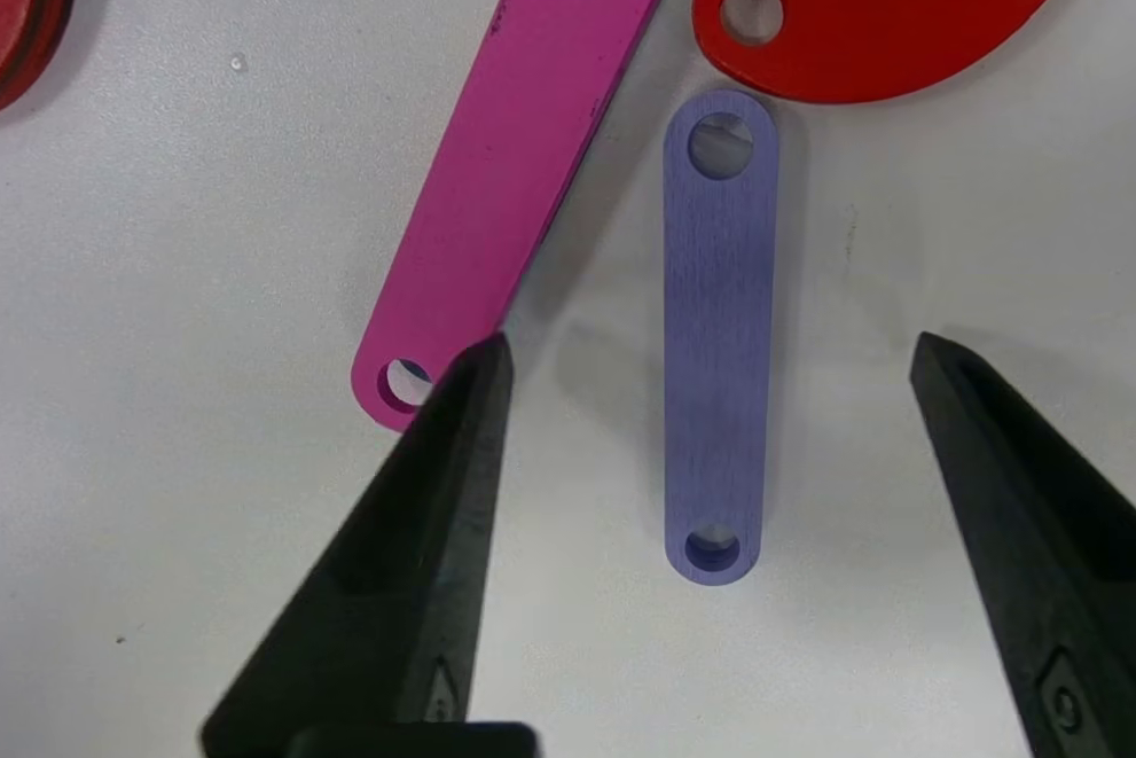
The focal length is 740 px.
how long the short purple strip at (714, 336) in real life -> 8.9 cm
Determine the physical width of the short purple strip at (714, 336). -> 1.8 cm
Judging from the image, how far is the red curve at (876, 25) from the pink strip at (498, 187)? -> 6.1 cm
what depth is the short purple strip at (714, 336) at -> 12.7 cm
